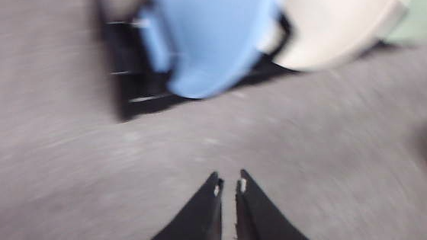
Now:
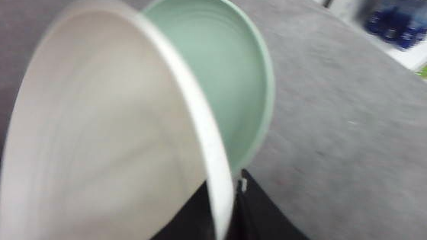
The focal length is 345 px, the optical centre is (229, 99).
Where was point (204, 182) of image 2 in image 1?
on the gripper
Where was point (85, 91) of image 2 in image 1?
out of view
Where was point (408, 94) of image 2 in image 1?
out of view
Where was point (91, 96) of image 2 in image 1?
out of view
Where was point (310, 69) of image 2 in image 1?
out of view
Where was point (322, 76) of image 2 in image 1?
out of view
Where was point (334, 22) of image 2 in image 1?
out of view
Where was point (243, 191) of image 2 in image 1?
on the gripper
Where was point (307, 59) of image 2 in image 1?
out of view
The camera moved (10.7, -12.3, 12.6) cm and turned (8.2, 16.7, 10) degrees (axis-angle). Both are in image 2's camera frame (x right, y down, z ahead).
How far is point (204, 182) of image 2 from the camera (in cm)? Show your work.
Match in image 1: it moves with the camera, so can't triangulate
Depth by eye ~ 11.5 cm
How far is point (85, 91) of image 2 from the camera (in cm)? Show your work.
Match in image 1: out of view, so can't triangulate
Depth by eye ~ 18.2 cm
